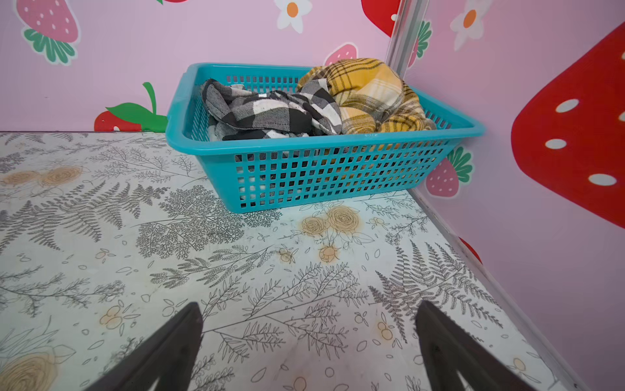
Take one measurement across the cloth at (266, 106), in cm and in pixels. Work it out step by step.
Real span ≈ 16.6 cm
Edges: (207, 109), (337, 104)
Span in the image = √((337 − 207)² + (109 − 104)²) = 130 px
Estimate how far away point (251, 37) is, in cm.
36.2
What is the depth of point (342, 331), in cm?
18.2
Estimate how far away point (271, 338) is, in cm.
17.2
